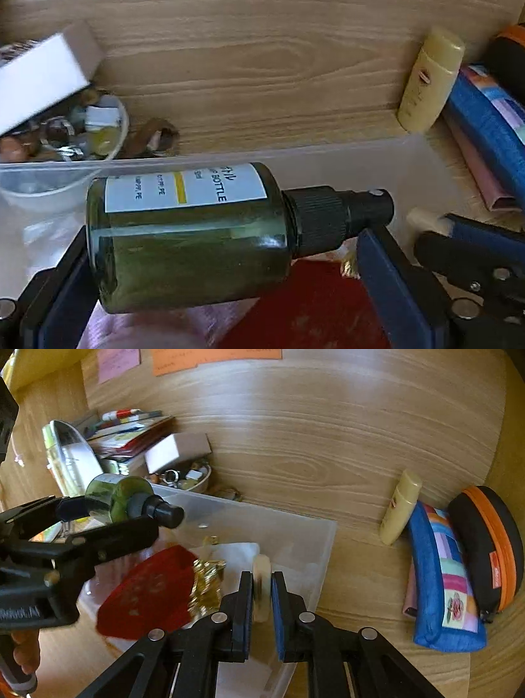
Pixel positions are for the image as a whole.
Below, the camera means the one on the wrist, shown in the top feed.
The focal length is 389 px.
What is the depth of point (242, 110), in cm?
33.3
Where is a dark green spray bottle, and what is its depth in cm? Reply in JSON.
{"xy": [197, 235], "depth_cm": 9.2}
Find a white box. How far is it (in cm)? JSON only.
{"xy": [33, 80], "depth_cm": 19.2}
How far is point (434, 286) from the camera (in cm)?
7.8
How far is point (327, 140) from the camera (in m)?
0.34
